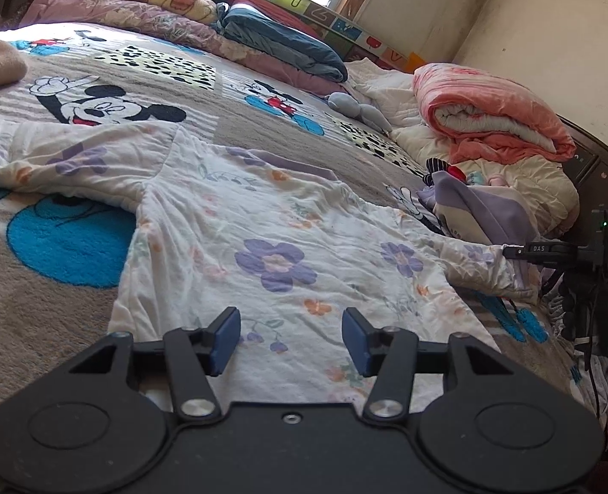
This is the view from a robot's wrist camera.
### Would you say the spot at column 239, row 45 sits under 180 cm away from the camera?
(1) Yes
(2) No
1

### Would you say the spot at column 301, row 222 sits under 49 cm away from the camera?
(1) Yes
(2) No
1

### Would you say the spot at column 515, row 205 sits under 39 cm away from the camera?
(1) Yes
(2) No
2

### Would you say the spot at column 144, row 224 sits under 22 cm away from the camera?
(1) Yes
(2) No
1

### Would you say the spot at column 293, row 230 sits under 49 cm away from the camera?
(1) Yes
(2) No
1

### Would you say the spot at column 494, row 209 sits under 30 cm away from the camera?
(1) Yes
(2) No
2

